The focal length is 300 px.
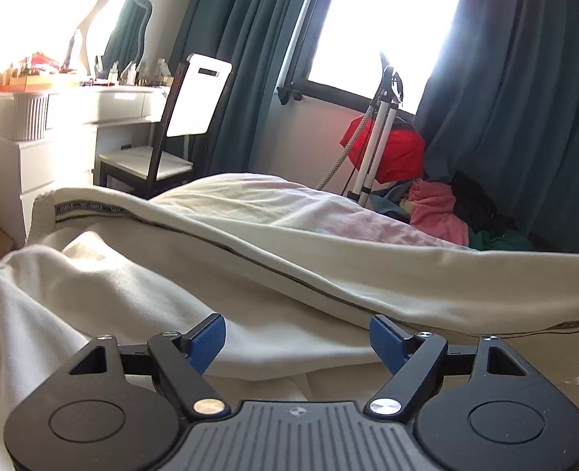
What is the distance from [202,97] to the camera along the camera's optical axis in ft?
3.889

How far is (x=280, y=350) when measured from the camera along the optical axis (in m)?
0.228

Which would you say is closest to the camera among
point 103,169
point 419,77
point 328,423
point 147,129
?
point 328,423

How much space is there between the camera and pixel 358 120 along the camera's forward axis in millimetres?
1333

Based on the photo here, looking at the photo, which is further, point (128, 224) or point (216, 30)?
point (216, 30)

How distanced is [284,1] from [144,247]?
174.1 cm

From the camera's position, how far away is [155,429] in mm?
48

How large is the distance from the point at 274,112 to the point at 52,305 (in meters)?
1.710

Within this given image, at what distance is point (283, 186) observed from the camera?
0.578 m

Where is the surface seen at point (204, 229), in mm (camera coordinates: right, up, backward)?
(-83, 6, -286)

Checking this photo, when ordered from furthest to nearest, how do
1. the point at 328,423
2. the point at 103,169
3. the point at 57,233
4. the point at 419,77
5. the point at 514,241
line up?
1. the point at 419,77
2. the point at 103,169
3. the point at 514,241
4. the point at 57,233
5. the point at 328,423

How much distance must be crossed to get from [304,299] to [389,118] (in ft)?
3.805

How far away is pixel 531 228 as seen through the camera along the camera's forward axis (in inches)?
53.41

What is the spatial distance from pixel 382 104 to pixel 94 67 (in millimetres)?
1344

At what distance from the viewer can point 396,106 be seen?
1158 mm

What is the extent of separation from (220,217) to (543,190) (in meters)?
1.800

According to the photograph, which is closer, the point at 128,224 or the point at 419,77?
the point at 128,224

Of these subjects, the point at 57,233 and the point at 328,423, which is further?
the point at 57,233

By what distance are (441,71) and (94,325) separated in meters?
1.735

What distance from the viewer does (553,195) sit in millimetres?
1276

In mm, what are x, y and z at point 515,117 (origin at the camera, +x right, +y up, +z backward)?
(1258, 677, -1230)

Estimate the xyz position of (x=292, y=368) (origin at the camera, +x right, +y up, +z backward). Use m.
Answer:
(0.002, -0.101, -0.214)

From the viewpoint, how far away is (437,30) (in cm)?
129.4
